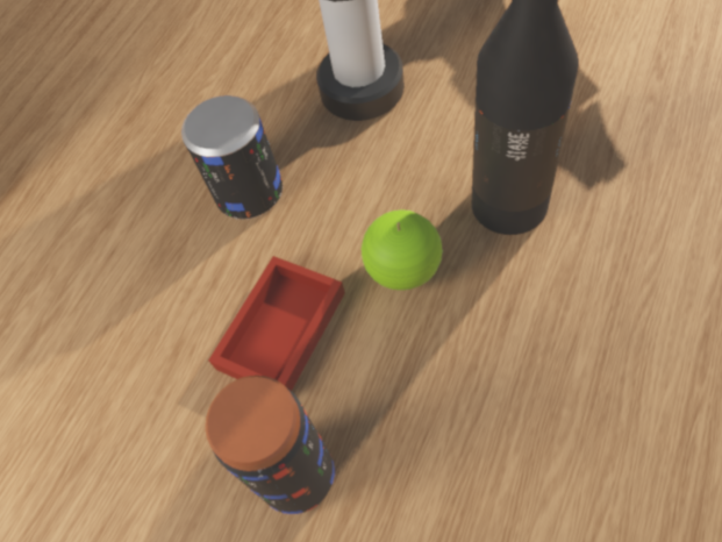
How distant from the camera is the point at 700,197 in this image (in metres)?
0.651

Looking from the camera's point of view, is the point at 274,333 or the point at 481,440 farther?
the point at 274,333

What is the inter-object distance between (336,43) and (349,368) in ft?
1.076

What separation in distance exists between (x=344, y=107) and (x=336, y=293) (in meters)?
0.227

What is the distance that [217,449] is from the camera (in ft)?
1.394

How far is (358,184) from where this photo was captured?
0.707 m

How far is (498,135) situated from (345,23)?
216mm

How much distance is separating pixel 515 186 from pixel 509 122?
0.262 feet

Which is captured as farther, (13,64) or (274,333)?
(13,64)

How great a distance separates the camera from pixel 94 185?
749mm

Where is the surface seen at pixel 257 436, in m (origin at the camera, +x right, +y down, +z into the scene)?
(-0.065, 0.105, 0.426)

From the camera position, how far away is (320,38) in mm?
825

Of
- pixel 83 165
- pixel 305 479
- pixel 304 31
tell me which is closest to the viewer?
pixel 305 479

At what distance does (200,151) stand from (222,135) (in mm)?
25

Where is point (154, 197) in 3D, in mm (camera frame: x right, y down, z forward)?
(-224, -80, 731)

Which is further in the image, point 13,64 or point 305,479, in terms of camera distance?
point 13,64

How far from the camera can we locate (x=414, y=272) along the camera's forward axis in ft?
1.939

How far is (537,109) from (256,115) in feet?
0.852

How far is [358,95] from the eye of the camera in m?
0.722

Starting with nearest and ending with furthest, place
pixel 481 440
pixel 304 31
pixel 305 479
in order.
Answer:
pixel 305 479 < pixel 481 440 < pixel 304 31

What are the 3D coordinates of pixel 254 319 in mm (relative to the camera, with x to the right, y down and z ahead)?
(-101, 46, 638)

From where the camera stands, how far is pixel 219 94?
797mm

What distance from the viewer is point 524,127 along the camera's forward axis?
522mm
